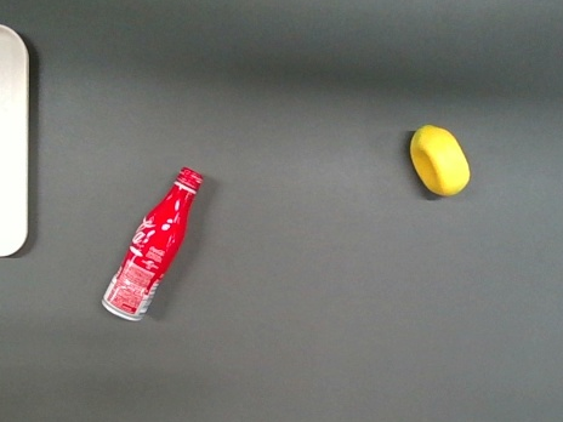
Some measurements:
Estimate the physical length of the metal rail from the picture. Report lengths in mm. no metal rail in this image
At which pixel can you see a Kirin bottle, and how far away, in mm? not in view
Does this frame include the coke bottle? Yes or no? yes
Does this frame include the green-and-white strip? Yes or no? no
